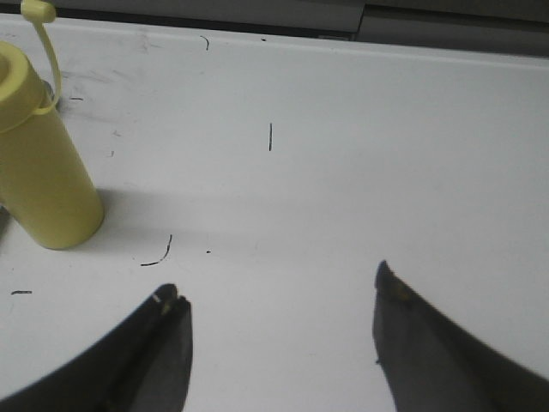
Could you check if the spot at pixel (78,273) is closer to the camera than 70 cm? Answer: yes
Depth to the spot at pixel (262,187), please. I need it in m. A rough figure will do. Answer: 0.41 m
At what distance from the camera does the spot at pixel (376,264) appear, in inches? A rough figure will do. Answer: 15 in
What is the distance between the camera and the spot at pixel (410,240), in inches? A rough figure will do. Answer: 15 in
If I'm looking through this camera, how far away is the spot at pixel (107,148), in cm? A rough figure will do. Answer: 42 cm
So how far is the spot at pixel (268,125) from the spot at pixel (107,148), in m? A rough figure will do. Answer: 0.17 m
